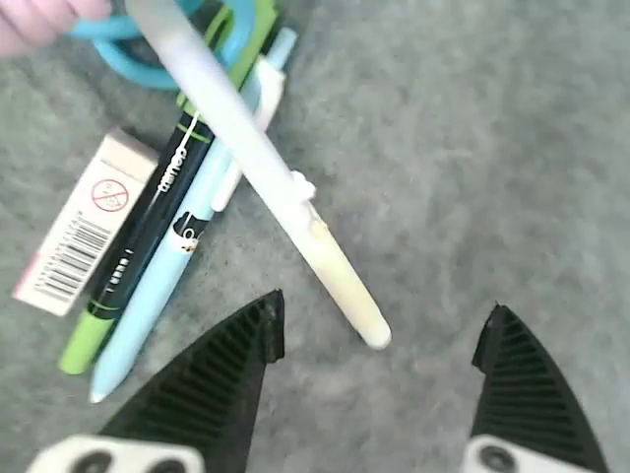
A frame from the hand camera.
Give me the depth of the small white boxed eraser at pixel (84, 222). Looks like 13.0 centimetres.
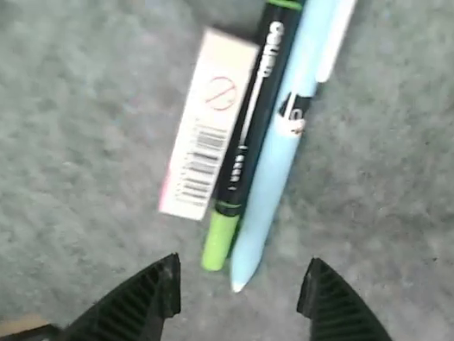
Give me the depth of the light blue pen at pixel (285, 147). Looks like 12.8 centimetres.
